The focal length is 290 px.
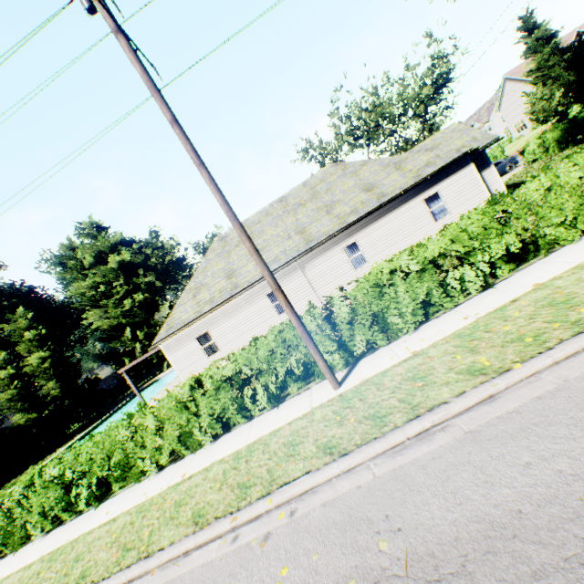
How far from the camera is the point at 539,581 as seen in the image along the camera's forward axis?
2205 millimetres

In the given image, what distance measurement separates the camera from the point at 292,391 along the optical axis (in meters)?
7.81

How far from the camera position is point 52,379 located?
36312mm

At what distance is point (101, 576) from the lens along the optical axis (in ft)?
17.0

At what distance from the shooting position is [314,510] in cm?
403

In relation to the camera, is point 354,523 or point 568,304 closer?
point 354,523

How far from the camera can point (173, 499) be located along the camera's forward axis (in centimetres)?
625

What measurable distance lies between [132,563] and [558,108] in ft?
169

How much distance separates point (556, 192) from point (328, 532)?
827cm

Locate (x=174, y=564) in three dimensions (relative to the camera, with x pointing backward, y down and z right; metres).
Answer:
(-4.60, 4.29, -1.85)

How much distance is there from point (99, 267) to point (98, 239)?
15.7 feet

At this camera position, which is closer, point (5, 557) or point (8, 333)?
point (5, 557)

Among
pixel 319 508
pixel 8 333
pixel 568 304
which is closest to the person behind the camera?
pixel 319 508

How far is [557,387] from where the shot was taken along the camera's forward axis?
3662mm

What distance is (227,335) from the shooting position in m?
17.3

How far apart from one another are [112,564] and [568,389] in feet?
25.7

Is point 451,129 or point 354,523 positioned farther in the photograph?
point 451,129

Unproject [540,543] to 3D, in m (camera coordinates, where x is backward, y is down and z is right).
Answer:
(-2.40, 2.07, 2.04)

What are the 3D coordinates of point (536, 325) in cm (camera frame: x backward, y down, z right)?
(-480, 55, 401)

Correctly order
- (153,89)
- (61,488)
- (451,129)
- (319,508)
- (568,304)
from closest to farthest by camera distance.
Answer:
(319,508)
(568,304)
(153,89)
(61,488)
(451,129)

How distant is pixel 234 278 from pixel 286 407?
1136 cm

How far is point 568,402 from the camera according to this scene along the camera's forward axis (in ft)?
11.1

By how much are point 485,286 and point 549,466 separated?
17.1ft
